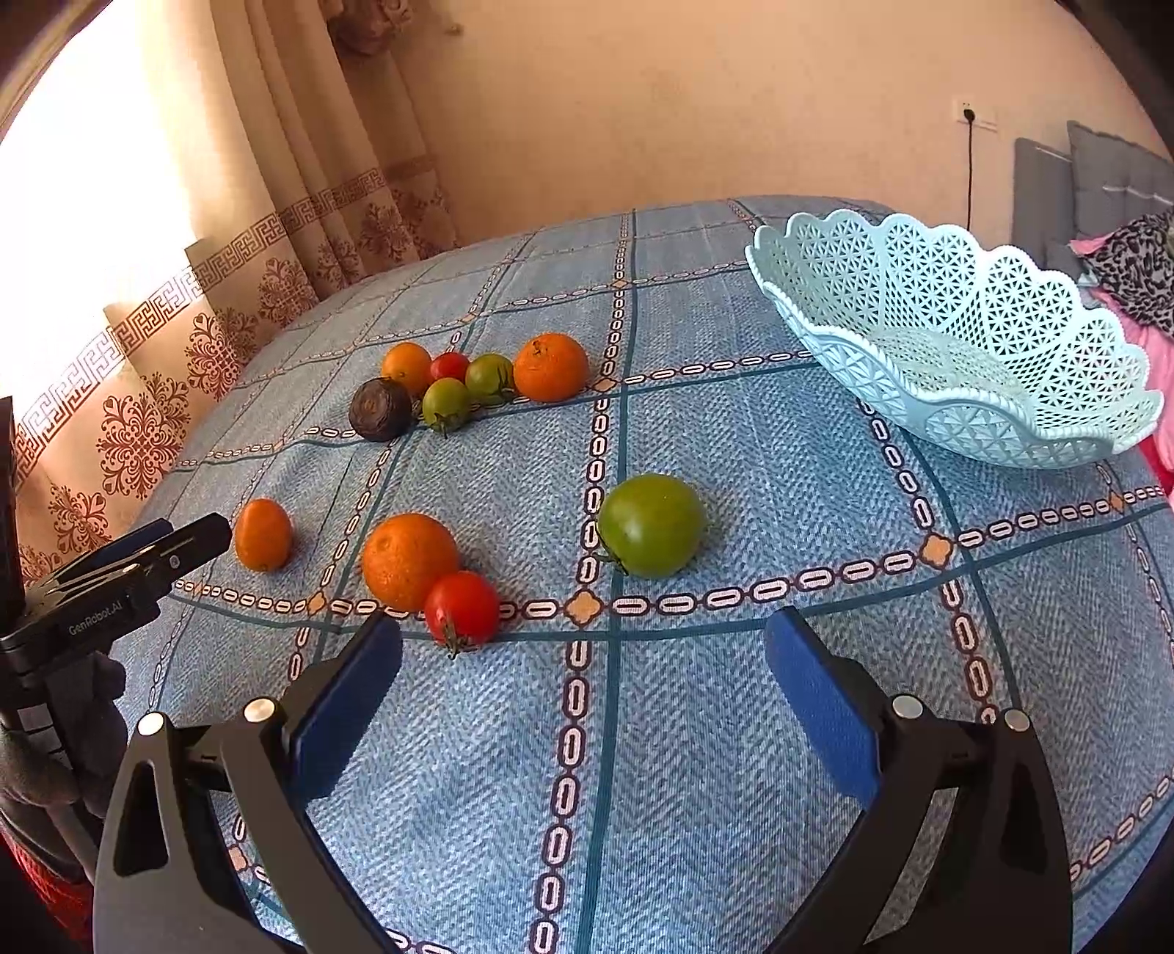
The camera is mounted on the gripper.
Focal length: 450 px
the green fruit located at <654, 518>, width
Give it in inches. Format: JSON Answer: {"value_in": 1.3}
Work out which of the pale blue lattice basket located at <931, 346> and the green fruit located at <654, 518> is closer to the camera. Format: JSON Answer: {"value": "green fruit"}
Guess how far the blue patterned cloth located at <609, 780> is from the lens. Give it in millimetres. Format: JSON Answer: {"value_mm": 111}
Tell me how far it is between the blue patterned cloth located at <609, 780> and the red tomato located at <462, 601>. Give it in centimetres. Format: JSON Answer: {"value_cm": 7.4}
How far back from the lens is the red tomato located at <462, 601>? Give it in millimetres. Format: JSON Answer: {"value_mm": 142}
